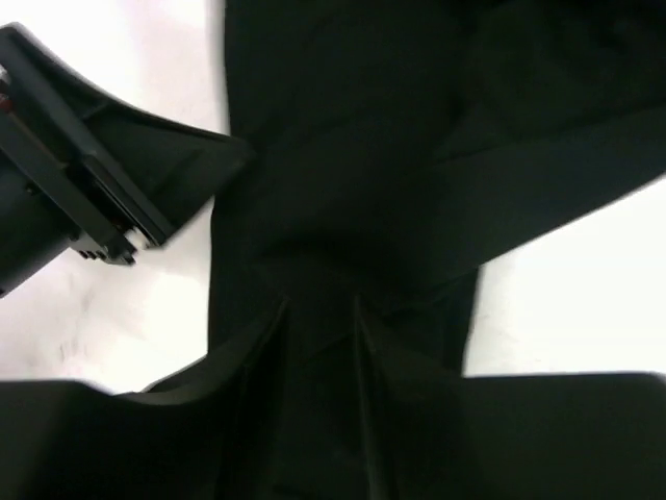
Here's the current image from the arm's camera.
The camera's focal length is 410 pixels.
i need the depth for pixel <289, 425>
A rough figure will do.
=> It's 24 cm away.
Camera-to-pixel <425, 122> range? A rough figure will do.
=> About 22 cm.
What's the distance from my viewpoint to pixel <302, 432>? A rough figure will do.
=> 24 cm.
How do pixel <308, 190> and pixel <599, 143> compare, which is closer to the camera?
=> Pixel <599, 143> is the nearer one.
How much distance lies between pixel <443, 19> and pixel <302, 432>, point to point? A rough figure will do.
=> I get 25 cm.
How far is pixel <308, 190> away from pixel <289, 425>? A rough figure will do.
=> About 14 cm apart.
Tell me how far into the scene pixel <443, 19> sits, measured from the camera. A rough figure will do.
=> It's 22 cm away.
